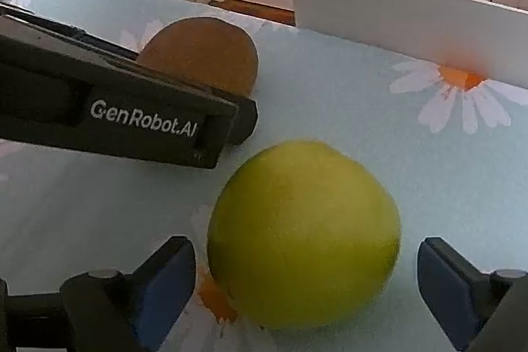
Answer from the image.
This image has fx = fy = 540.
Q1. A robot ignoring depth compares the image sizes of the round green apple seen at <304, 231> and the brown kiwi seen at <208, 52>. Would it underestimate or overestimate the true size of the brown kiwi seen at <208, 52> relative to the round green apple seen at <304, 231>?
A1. underestimate

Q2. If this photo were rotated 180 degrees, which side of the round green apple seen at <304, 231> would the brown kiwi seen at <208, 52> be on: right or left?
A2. right

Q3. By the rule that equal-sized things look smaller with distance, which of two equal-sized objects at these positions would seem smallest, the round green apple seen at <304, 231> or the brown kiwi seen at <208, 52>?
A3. the brown kiwi

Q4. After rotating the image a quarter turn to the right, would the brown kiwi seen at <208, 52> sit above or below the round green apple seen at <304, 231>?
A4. above

